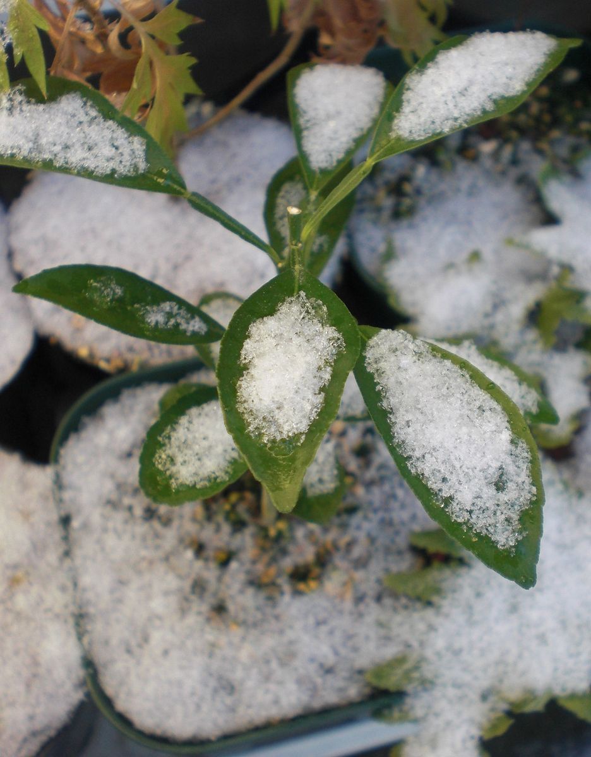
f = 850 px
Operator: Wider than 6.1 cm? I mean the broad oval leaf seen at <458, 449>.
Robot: No.
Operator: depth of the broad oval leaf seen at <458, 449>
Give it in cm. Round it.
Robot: 17 cm.
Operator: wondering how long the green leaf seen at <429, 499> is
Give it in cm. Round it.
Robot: 6 cm.
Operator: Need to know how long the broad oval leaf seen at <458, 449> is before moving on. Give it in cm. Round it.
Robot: 6 cm.
